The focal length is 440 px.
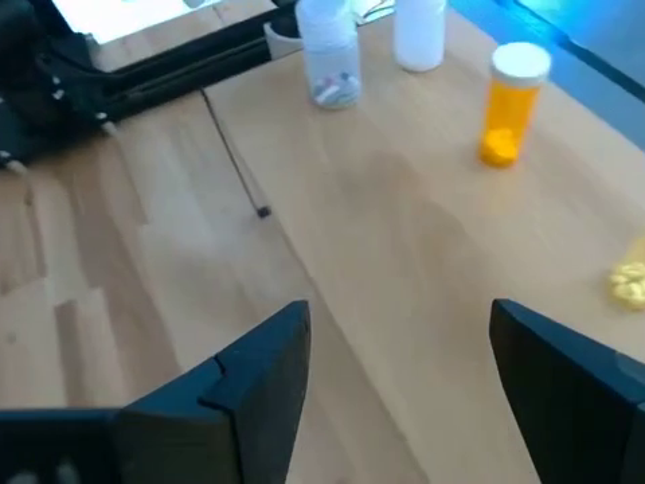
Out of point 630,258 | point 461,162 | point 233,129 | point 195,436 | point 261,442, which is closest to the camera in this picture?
point 195,436

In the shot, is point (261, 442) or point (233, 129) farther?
point (233, 129)

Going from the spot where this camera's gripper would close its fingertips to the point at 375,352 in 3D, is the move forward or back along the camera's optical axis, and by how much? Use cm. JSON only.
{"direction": "forward", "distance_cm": 8.4}

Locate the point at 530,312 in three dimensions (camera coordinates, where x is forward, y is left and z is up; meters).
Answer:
(0.093, -0.047, -0.016)

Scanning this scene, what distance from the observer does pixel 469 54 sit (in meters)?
0.292

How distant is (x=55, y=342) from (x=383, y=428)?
288mm

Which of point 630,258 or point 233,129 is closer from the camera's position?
point 630,258

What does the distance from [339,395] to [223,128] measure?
0.682 feet

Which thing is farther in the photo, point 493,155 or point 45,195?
point 45,195

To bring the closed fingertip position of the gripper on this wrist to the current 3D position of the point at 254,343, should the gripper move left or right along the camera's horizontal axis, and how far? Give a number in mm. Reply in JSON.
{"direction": "left", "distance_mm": 34}

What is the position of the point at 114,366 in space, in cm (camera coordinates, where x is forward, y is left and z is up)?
(37.0, 16.8, -10.1)

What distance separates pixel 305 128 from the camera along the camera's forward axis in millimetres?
275

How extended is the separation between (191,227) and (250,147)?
0.190 meters

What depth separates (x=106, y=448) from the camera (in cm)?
3.7

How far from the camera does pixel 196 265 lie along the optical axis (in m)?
0.413

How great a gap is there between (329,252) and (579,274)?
122 mm

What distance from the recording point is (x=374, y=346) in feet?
0.634

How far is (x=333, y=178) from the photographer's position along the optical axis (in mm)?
250

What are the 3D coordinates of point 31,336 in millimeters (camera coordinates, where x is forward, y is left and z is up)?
(399, 250, -82)

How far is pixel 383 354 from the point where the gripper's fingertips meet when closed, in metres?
0.089

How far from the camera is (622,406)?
0.056 meters

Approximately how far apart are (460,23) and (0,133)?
503mm

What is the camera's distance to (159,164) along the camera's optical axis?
0.496m

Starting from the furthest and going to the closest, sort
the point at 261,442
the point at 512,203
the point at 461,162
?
the point at 461,162
the point at 512,203
the point at 261,442

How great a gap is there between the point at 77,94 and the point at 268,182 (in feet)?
1.272

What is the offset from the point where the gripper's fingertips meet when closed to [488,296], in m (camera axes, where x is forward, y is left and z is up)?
(0.089, -0.056, -0.007)

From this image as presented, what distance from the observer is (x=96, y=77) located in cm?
53.9
